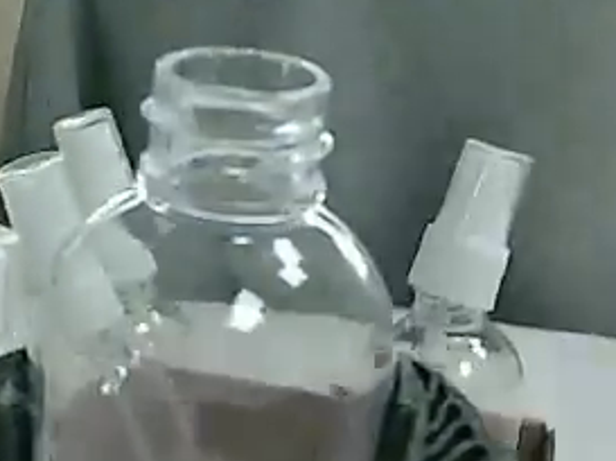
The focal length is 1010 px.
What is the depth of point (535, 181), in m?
0.479
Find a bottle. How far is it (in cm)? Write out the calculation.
Location: (210, 416)
Edges: (45, 400), (378, 426)
Size in the image = √((378 − 45)² + (426 − 400)²) = 334 px
Real size ≈ 4.0 cm
Depth = focal length × real size ÷ size in the image = 1010 × 4.0 ÷ 334 = 12.1 cm
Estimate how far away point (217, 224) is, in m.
0.113
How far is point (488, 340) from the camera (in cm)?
27.1
